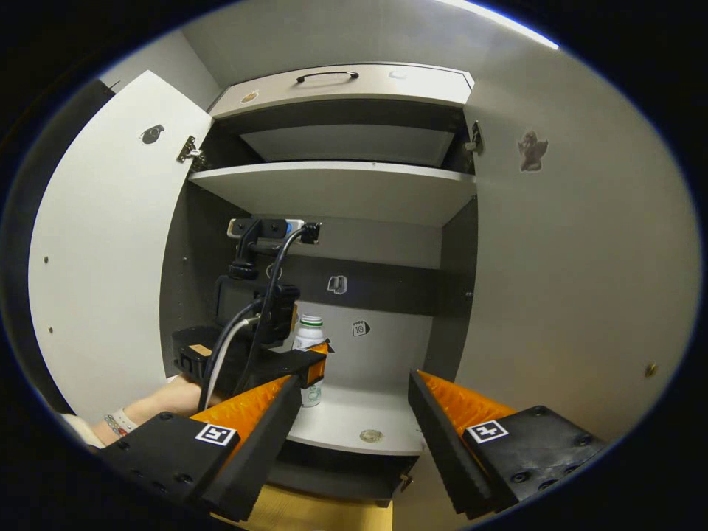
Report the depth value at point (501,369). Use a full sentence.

The camera is separated from point (501,369) by 14.8 cm.

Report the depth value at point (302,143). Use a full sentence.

The camera is separated from point (302,143) by 47.3 cm.

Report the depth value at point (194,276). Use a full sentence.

The camera is separated from point (194,276) by 39.0 cm.

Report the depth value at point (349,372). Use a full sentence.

The camera is separated from point (349,372) by 49.0 cm.

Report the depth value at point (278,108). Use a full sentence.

The camera is separated from point (278,108) by 31.5 cm.

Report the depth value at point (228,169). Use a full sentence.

The camera is separated from point (228,169) by 32.1 cm.

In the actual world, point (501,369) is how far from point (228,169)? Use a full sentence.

Point (501,369) and point (228,169) sit about 46.4 cm from each other.

